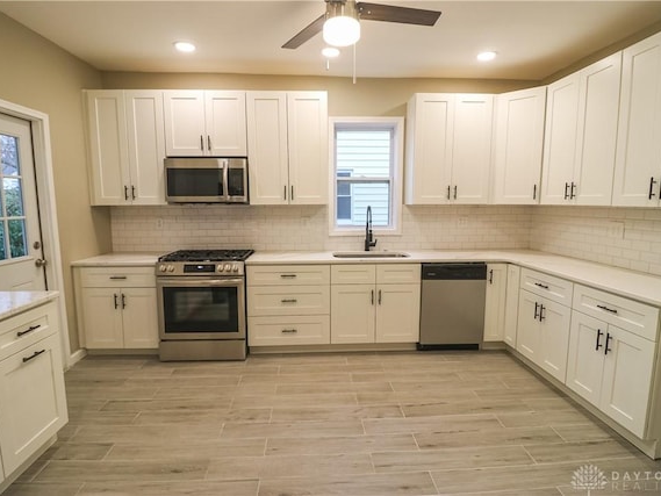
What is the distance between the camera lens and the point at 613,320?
215cm

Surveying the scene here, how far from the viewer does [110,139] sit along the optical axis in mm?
3321

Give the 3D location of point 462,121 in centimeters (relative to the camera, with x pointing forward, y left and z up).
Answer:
(347, -130, 125)

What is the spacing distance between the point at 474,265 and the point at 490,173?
3.20 feet

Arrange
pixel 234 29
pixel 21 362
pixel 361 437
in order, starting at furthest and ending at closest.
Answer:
1. pixel 234 29
2. pixel 361 437
3. pixel 21 362

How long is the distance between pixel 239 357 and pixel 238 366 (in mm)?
107

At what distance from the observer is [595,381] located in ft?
7.53

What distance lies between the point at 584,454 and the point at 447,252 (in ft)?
6.70

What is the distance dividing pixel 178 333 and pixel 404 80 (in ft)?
11.1

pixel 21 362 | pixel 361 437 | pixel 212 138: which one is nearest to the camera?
pixel 21 362

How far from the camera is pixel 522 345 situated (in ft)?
10.2

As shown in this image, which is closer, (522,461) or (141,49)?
(522,461)

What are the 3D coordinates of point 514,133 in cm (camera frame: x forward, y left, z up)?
(339, -176, 111)

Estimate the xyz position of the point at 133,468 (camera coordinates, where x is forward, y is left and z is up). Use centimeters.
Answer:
(191, 108, -121)

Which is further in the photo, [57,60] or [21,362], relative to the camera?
[57,60]

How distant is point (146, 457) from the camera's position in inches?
78.9

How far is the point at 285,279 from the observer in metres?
3.24

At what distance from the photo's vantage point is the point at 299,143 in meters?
3.40

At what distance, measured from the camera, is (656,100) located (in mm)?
2204

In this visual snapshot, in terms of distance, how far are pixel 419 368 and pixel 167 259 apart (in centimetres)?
243

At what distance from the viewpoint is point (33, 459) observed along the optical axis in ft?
6.38

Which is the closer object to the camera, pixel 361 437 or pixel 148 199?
pixel 361 437

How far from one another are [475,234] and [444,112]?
136 centimetres
